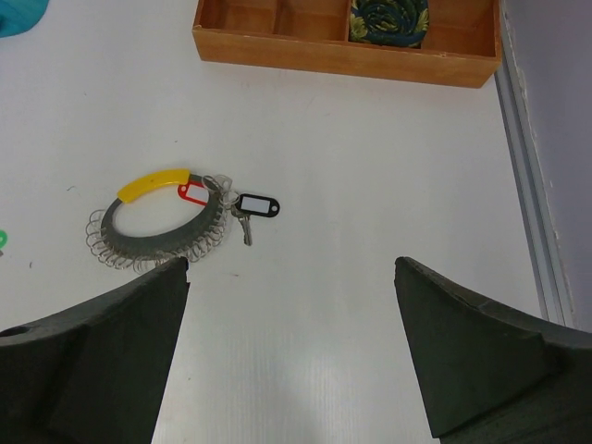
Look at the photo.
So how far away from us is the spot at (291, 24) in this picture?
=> 44.5 centimetres
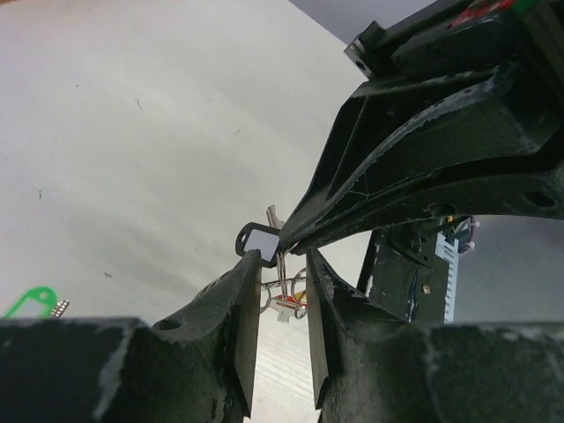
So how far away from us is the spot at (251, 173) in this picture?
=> 39.0 centimetres
